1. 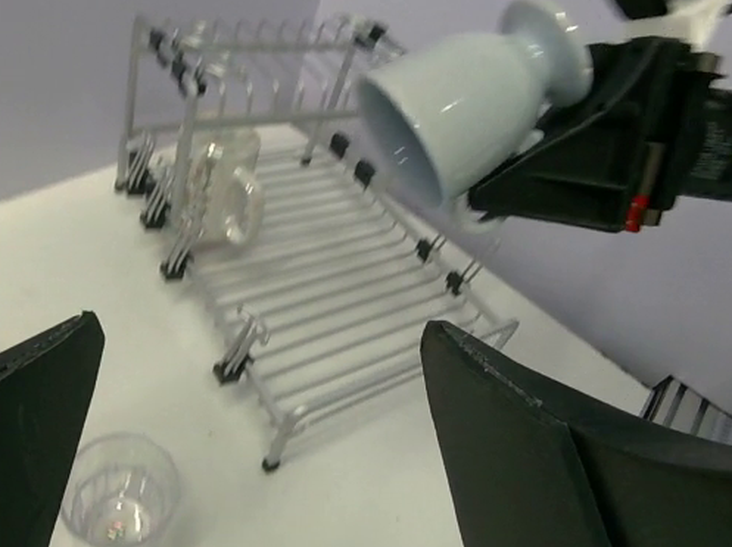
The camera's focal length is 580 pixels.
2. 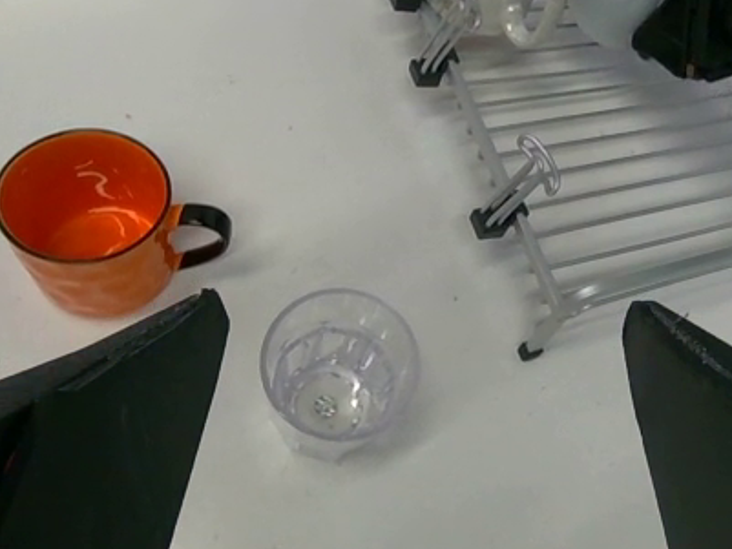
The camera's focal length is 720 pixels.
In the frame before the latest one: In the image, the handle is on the left.
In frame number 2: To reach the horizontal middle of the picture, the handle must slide left.
